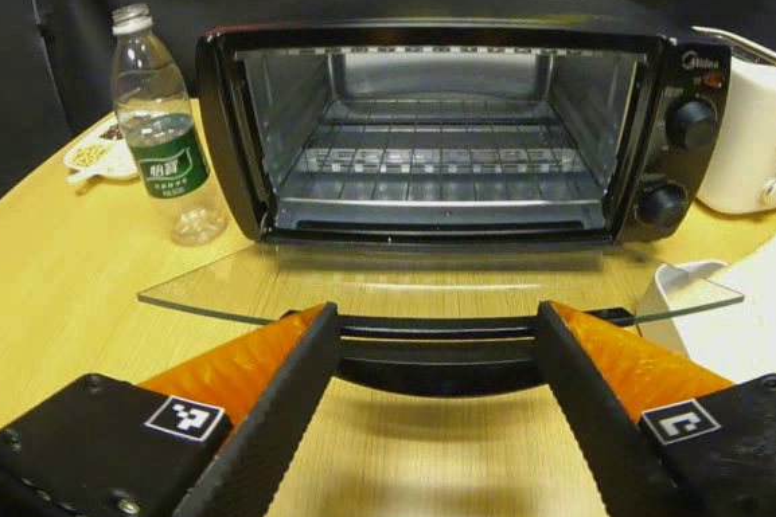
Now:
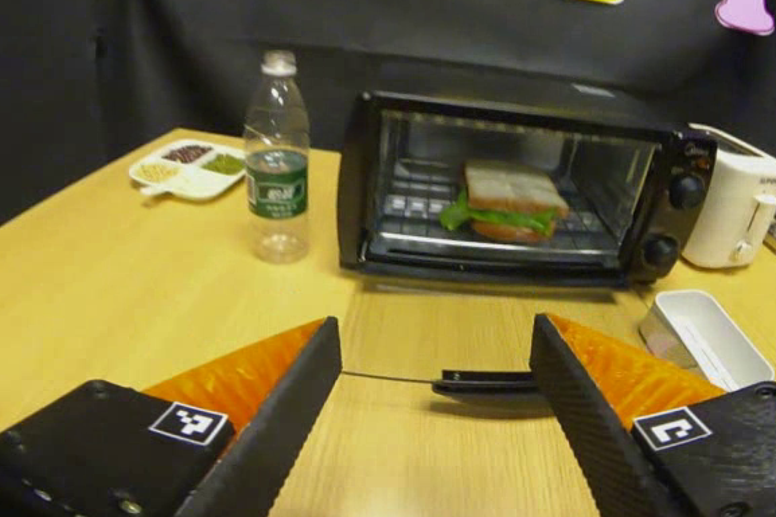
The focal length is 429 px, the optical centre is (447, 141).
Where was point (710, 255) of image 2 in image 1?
[734, 199]
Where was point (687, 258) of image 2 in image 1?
[705, 203]
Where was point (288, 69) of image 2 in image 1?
[140, 26]
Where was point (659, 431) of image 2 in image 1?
on the gripper
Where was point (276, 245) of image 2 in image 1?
[192, 222]
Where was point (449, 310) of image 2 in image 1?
[381, 293]
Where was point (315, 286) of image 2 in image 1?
[229, 269]
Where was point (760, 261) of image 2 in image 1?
out of view
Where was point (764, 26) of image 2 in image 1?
out of view
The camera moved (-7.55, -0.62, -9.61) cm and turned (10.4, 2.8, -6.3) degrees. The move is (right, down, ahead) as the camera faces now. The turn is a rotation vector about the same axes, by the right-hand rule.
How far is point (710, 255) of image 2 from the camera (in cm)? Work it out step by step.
Match in image 1: (734, 199)
Lens distortion: too large to triangulate
Depth ≈ 41.5 cm
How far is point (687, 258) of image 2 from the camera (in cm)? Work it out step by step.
Match in image 1: (705, 203)
Lens distortion: too large to triangulate
Depth ≈ 43.6 cm
